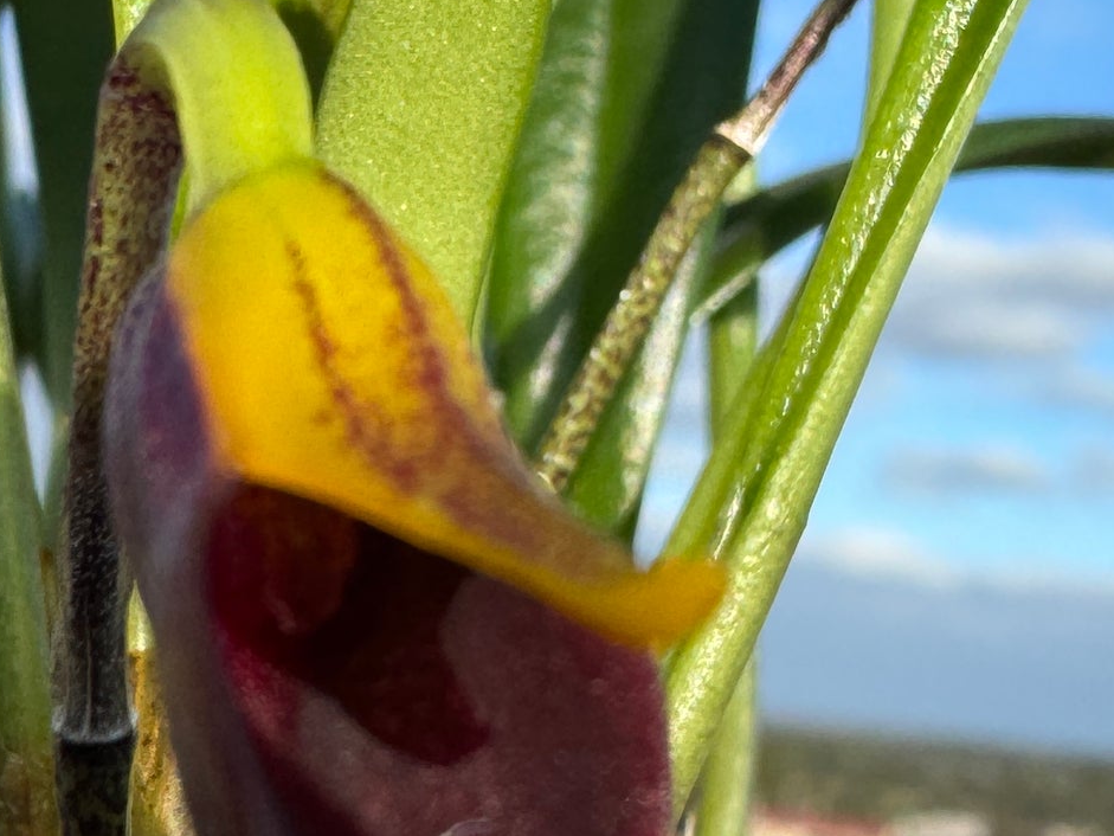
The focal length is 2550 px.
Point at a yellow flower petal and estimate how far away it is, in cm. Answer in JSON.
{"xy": [386, 403], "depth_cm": 10.3}
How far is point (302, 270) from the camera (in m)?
0.107
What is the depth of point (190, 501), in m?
0.104
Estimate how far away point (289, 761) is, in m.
0.103
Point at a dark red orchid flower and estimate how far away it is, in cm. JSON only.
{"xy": [403, 668], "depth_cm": 10.5}
